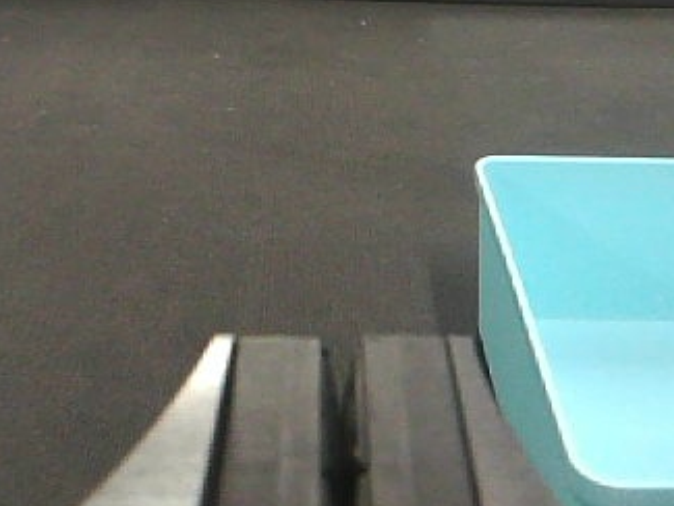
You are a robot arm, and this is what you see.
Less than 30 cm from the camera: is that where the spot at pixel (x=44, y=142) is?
No

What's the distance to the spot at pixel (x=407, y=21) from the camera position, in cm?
Roughly 100.3 cm

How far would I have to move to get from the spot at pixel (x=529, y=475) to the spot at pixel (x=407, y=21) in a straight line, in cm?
Roughly 94.6 cm

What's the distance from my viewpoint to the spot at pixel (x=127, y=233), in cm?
Roughly 64.9 cm

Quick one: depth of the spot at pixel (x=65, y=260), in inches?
Roughly 24.5 in

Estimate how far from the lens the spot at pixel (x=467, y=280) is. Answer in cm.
Roughly 62.0 cm

